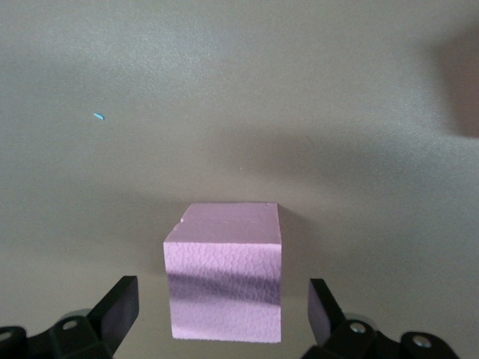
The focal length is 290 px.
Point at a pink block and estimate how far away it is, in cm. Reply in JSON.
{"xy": [223, 247], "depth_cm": 14.5}
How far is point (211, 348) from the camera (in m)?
0.236
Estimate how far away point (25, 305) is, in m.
0.237
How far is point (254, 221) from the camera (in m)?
0.172
